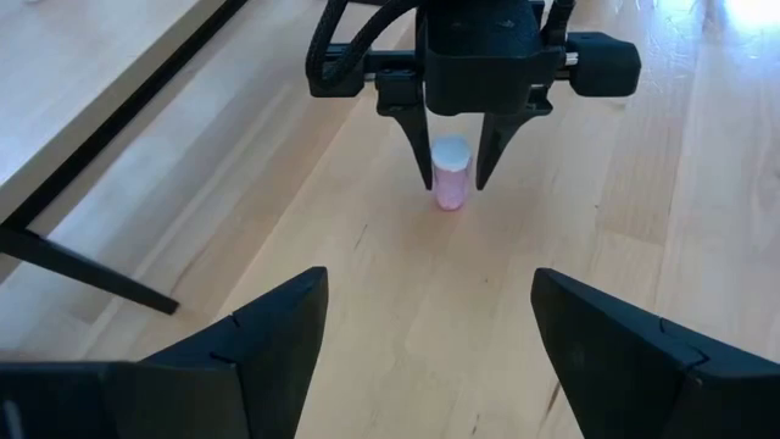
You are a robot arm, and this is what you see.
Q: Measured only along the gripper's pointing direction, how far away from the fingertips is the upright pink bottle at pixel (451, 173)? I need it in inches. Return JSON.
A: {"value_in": 6.6}
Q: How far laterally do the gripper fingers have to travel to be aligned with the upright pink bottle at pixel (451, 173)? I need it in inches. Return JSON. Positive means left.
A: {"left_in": -1.1}
